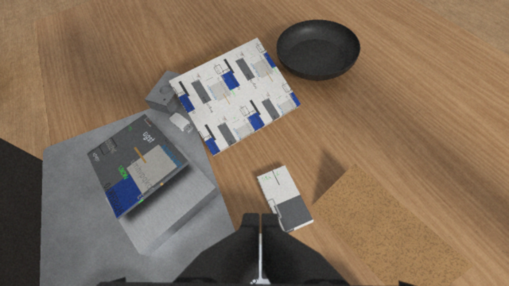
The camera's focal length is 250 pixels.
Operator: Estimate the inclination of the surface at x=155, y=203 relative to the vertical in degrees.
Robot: around 90°
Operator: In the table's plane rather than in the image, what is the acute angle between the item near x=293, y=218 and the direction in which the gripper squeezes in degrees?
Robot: around 67°
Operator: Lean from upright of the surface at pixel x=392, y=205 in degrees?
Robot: around 62°
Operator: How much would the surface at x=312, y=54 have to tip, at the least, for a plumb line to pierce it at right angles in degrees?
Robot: around 0°
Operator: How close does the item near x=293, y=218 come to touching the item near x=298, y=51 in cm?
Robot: around 14.6 cm
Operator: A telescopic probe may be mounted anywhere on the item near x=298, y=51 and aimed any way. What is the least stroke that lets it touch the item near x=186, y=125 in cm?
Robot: around 17.3 cm
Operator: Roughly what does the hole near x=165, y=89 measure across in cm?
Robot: around 2.1 cm
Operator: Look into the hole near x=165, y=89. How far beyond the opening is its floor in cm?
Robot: around 0.6 cm
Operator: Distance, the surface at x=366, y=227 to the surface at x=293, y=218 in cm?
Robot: around 8.1 cm
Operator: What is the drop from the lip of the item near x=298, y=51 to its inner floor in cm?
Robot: around 2.6 cm
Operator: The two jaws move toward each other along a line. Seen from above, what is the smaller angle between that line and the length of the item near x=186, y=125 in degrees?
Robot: around 40°
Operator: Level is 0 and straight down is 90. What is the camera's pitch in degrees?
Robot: around 60°
